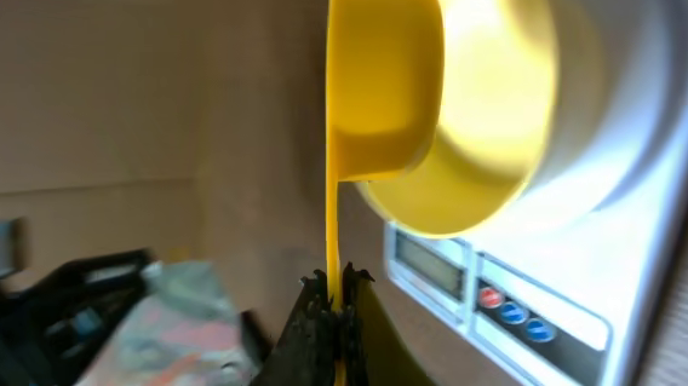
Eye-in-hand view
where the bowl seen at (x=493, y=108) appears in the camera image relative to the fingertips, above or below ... above
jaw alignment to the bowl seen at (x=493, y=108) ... 75 millimeters to the right; 22 millimeters up
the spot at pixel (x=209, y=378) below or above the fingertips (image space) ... below
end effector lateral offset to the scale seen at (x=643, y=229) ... 117 millimeters to the right
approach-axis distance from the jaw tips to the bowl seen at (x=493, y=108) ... 100 millimeters
